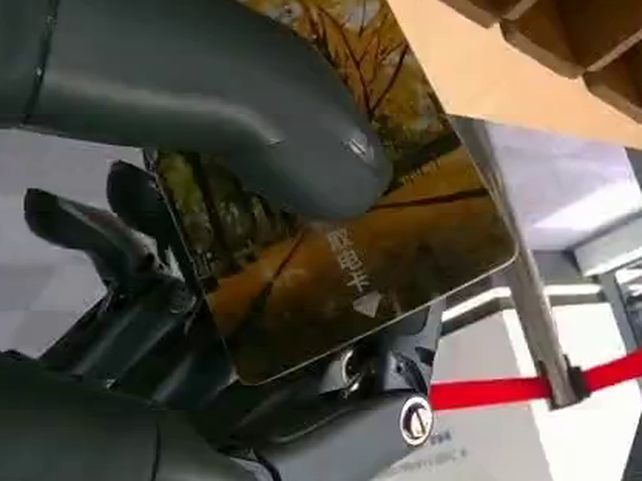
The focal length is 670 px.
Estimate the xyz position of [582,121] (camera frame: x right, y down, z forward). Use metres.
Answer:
(0.175, -0.080, 0.437)

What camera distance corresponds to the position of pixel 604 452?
3.248 meters

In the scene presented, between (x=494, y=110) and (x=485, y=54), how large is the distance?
0.062 meters

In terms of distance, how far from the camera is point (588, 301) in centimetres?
373.5

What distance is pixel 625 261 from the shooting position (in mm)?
3642

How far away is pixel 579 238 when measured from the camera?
3.566m

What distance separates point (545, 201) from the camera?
288.5 centimetres

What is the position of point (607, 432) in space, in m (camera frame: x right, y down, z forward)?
(1.492, 1.001, 3.333)

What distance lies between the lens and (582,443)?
125.14 inches

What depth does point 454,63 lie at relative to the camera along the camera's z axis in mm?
343

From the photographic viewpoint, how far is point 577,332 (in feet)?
11.695

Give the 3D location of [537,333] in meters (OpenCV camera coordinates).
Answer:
(0.456, 0.196, 1.364)

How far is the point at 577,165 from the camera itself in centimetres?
257.4
